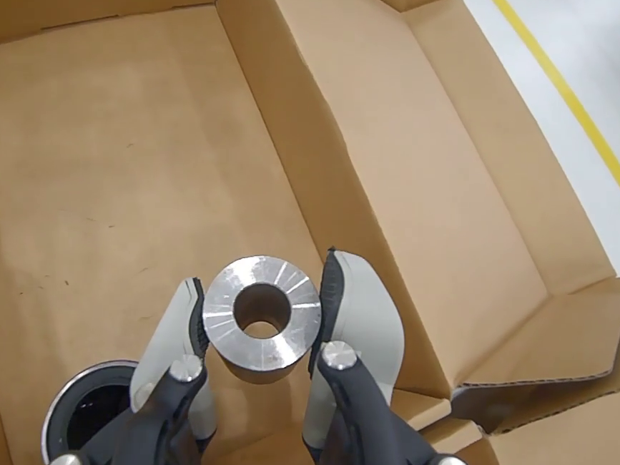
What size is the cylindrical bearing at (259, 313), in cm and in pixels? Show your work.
True size ≈ 3.9 cm
Edge pixels: (217, 275), (304, 355)
Apparent size = √((304 − 217)² + (355 − 275)²) = 118 px
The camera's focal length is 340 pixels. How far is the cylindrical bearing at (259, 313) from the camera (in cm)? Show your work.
Distance = focal length × true size / apparent size = 340 × 3.9 / 118 = 11.2 cm
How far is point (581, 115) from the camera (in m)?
1.25
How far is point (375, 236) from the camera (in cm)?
16.9
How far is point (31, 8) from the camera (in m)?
0.21
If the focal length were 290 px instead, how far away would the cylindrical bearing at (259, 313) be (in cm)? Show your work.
Distance = focal length × true size / apparent size = 290 × 3.9 / 118 = 9.6 cm
